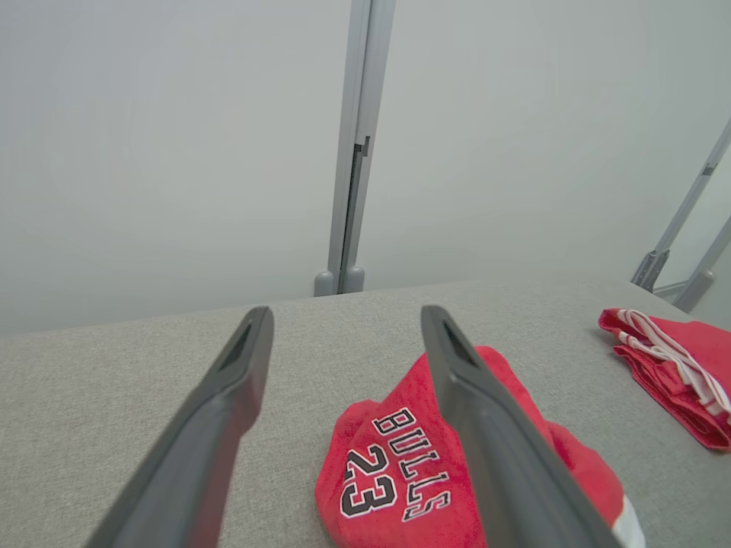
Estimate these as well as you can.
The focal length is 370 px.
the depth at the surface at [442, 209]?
The camera is 79.8 centimeters from the surface at [442, 209].
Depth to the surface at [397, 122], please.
Maybe 66.5 centimeters.
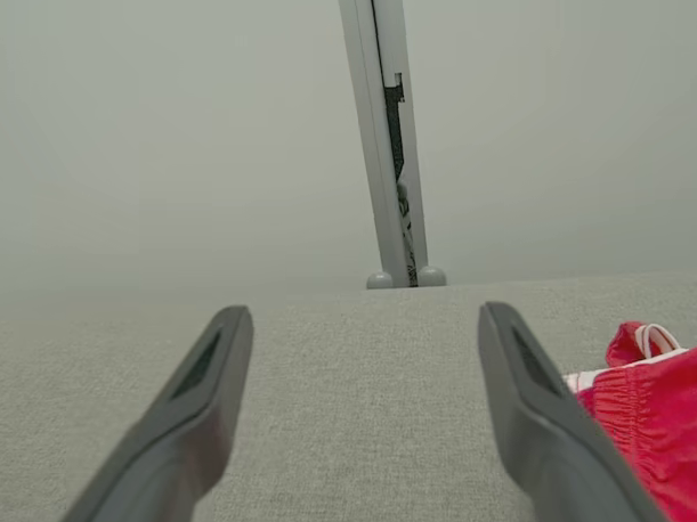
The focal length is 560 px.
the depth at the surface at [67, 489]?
The camera is 31.0 centimeters from the surface at [67, 489].
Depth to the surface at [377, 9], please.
Maybe 64.9 centimeters.
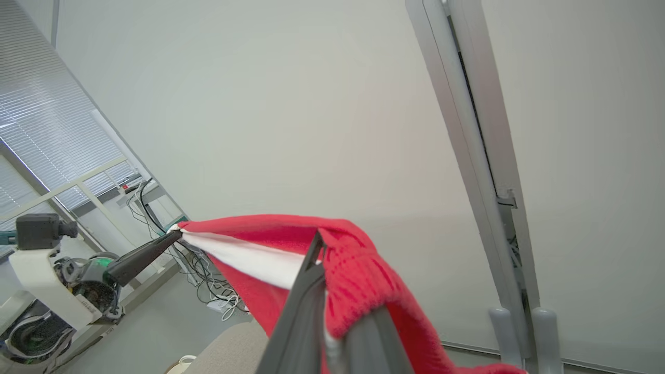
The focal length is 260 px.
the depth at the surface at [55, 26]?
The camera is 58.4 centimeters from the surface at [55, 26].
